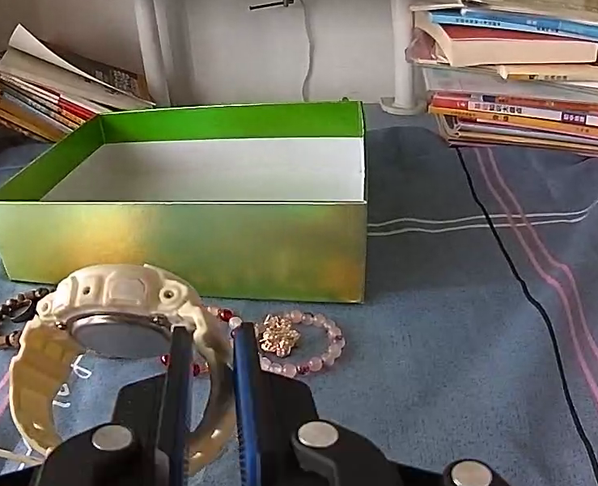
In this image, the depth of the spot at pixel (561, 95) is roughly 45.5 centimetres.
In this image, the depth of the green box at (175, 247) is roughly 31.1 centimetres.
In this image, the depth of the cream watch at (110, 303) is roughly 12.1 centimetres.
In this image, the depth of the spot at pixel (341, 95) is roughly 72.9 centimetres.
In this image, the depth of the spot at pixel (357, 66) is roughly 70.1 centimetres.
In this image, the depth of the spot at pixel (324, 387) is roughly 26.4 centimetres.
